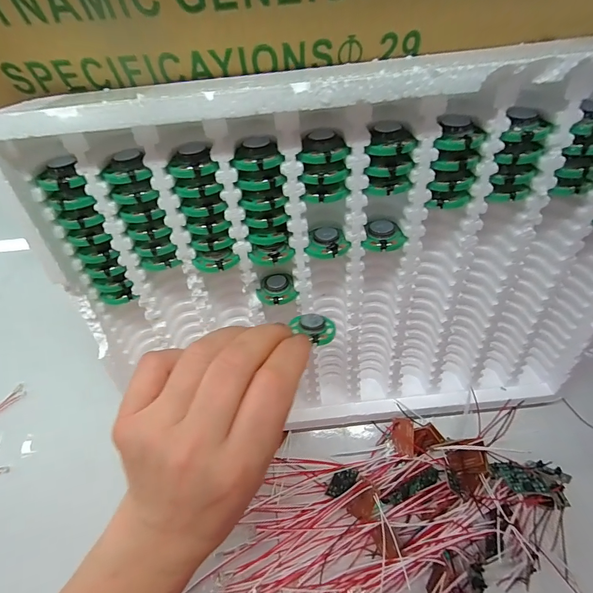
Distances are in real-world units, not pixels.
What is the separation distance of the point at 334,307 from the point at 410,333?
0.237 ft

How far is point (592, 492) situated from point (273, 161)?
361mm

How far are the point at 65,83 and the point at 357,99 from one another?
14.5 centimetres

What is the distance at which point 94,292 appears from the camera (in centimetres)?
22.1

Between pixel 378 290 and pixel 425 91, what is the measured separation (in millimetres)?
135

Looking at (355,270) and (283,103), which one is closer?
(283,103)

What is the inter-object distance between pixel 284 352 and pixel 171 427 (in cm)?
6.0

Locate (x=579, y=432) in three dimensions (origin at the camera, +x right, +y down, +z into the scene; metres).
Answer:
(0.240, 0.116, 0.306)

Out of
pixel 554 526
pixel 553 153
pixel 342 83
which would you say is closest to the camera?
pixel 342 83

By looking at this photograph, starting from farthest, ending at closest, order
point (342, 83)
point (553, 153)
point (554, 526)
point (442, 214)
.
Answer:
point (554, 526) → point (442, 214) → point (553, 153) → point (342, 83)

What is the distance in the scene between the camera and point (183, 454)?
155 millimetres

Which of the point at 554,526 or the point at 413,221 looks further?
the point at 554,526

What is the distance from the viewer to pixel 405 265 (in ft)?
0.72

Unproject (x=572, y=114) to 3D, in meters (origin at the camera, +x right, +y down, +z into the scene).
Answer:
(0.128, -0.084, 0.167)

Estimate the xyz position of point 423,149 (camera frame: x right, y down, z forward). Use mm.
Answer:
(62, -72, 176)

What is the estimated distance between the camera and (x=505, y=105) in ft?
0.54

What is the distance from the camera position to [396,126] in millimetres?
179

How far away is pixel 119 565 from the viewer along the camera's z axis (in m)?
0.18

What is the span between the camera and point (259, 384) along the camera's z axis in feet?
0.53

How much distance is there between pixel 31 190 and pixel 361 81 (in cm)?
16.4

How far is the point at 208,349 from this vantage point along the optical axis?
0.554 feet

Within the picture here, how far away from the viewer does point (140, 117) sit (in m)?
0.15
